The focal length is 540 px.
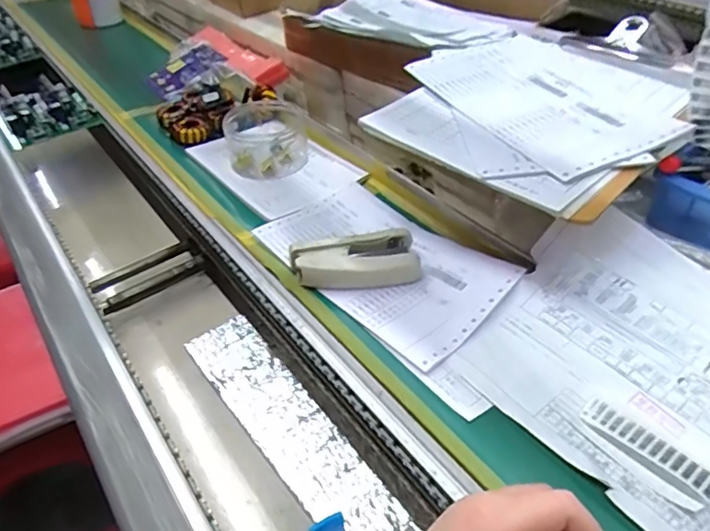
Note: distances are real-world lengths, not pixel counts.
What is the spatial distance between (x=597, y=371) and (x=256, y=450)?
1.004 feet

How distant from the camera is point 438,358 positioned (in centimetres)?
43.3

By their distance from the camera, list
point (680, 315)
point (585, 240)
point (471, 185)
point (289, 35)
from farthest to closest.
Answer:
point (289, 35) > point (471, 185) > point (585, 240) > point (680, 315)

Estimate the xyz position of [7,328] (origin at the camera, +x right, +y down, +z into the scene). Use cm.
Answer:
(-54.7, 10.0, 84.3)

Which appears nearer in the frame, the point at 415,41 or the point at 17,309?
the point at 415,41

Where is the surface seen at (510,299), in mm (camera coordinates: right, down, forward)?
(134, 29, 462)

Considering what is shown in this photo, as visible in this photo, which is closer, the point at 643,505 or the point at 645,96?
the point at 643,505

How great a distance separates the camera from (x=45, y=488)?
0.834m

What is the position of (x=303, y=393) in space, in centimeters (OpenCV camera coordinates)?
(-5.2, 13.0, 54.1)

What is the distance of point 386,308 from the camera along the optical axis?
481 millimetres

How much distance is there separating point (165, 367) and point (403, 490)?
0.284 m

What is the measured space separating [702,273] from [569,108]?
180 millimetres

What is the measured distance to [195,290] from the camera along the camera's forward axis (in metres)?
0.672

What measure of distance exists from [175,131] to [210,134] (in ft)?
0.157

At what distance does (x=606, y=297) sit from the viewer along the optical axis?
43.8cm

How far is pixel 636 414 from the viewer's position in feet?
1.264

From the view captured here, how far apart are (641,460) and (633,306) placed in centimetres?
12.2

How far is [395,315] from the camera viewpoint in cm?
47.5

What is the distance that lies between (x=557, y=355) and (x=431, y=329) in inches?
4.00

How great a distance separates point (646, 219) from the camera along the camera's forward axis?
0.499 m

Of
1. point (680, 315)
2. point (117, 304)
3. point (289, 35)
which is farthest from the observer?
point (289, 35)

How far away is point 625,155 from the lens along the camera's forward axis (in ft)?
1.378

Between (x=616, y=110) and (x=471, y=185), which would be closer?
(x=616, y=110)
